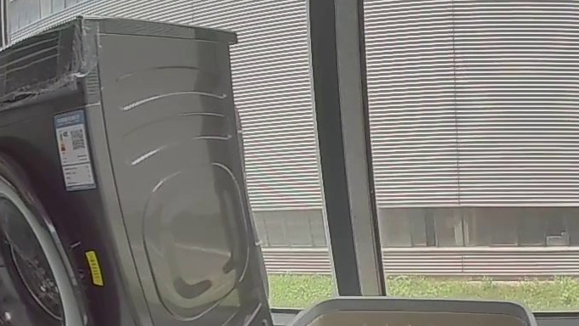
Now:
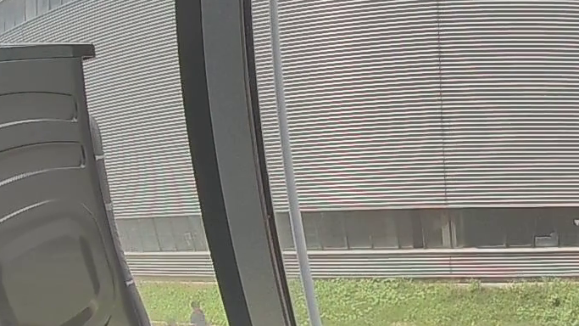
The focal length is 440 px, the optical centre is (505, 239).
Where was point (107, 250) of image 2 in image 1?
[242, 218]
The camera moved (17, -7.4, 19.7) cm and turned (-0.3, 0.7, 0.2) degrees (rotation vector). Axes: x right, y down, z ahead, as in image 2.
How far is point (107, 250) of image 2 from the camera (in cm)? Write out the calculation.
In image 1: (242, 218)
Lens distortion: too large to triangulate
Depth by eye ≈ 64.3 cm
